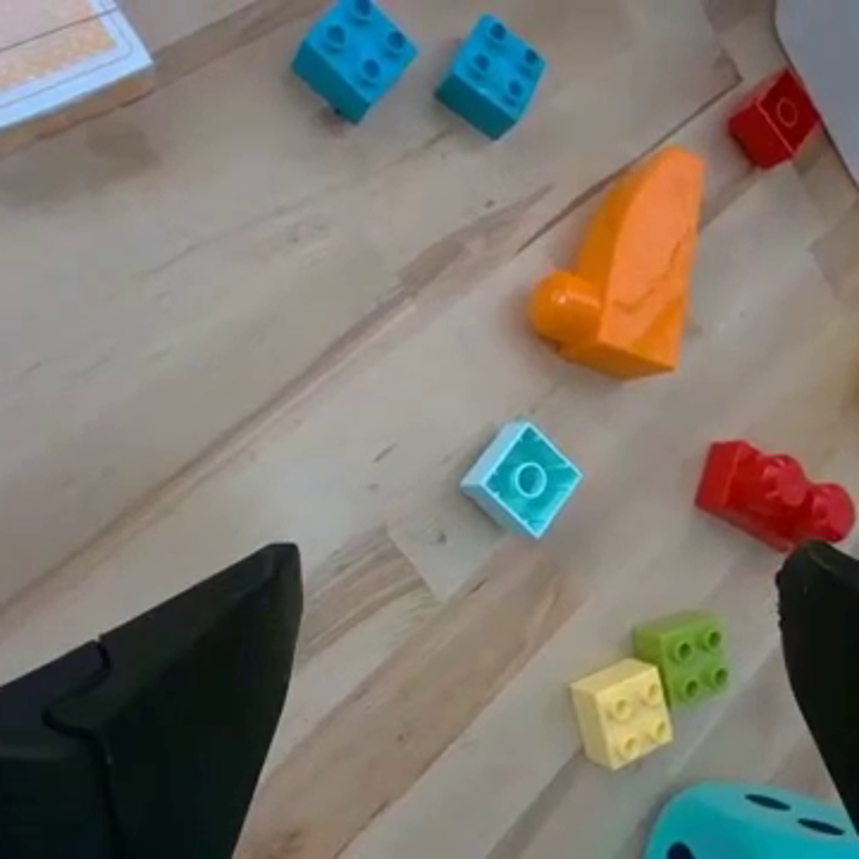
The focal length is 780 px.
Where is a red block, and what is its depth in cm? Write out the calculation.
Pixel: (759, 492)
Edge pixels: (708, 463), (844, 536)
Apparent span = √((844 - 708)² + (536 - 463)²) = 154 px
Real span ≈ 6.6 cm
Depth = focal length · real span / apparent span = 780 · 6.6 / 154 = 33.4 cm
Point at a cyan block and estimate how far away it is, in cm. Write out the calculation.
Pixel: (521, 480)
Edge pixels: (485, 449), (559, 509)
Apparent span = √((559 - 485)² + (509 - 449)²) = 95 px
Real span ≈ 3.6 cm
Depth = focal length · real span / apparent span = 780 · 3.6 / 95 = 29.6 cm
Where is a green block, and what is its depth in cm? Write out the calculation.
Pixel: (681, 643)
Edge pixels: (670, 615), (698, 699)
Apparent span = √((698 - 670)² + (699 - 615)²) = 89 px
Real span ≈ 3.5 cm
Depth = focal length · real span / apparent span = 780 · 3.5 / 89 = 30.7 cm
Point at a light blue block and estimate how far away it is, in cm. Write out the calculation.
Pixel: (495, 75)
Edge pixels: (459, 54), (528, 101)
Apparent span = √((528 - 459)² + (101 - 54)²) = 83 px
Real span ≈ 3.2 cm
Depth = focal length · real span / apparent span = 780 · 3.2 / 83 = 30.1 cm
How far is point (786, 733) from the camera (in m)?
0.365
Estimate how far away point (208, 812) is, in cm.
7.9
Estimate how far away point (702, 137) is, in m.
0.369
